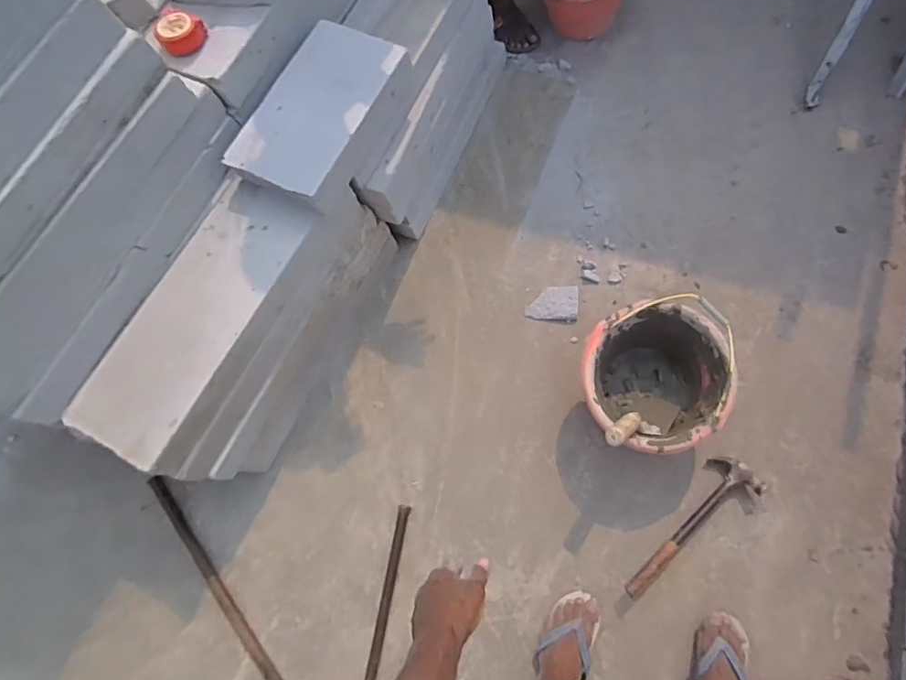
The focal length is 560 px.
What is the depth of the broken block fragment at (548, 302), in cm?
133.0
